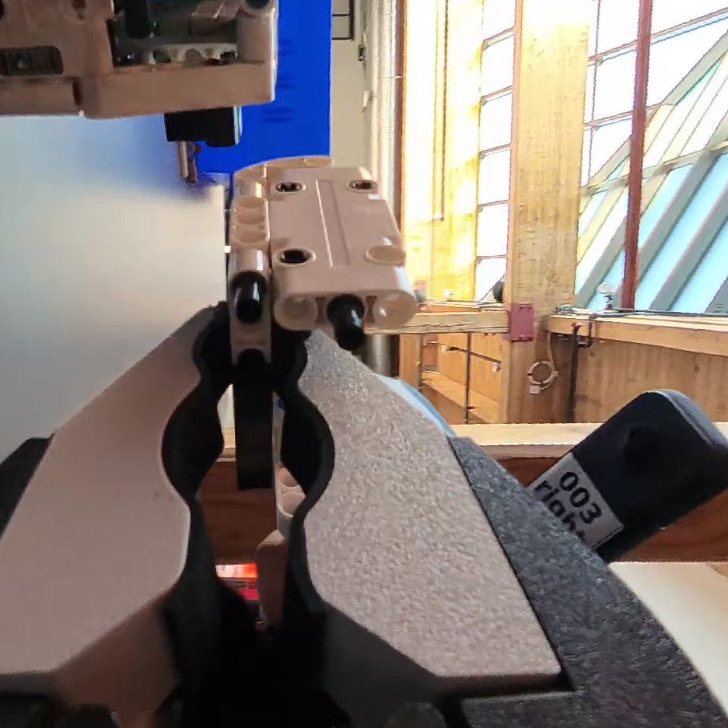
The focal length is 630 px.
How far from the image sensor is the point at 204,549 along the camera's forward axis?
0.07m

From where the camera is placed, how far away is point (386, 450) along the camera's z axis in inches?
3.75

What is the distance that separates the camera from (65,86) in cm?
11.5

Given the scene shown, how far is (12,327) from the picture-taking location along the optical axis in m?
0.14

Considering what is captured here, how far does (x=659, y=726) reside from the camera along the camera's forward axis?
65 millimetres

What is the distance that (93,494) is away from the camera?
0.08 meters

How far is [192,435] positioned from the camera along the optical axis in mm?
98

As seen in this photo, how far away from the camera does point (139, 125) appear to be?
27.7 cm

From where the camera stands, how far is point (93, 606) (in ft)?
0.21
